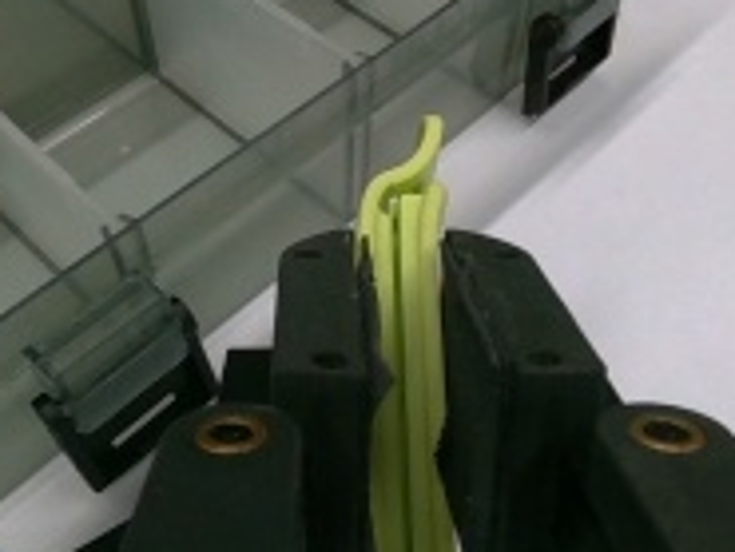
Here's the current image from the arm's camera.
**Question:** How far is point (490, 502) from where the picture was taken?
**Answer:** 3.1 in.

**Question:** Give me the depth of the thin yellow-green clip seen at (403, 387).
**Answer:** 3.6 in.

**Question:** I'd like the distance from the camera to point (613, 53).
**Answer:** 8.1 in.

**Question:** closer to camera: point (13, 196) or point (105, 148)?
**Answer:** Point (13, 196).

